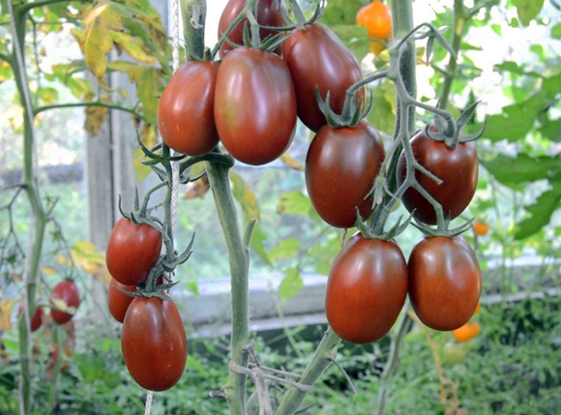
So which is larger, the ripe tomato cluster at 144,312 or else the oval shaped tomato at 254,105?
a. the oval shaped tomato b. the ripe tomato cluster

b. the ripe tomato cluster

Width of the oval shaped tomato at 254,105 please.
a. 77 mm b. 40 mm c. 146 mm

b. 40 mm

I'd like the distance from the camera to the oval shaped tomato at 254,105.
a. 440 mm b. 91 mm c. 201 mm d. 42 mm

a. 440 mm

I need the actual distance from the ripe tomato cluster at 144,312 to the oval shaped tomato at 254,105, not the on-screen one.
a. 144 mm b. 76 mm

a. 144 mm

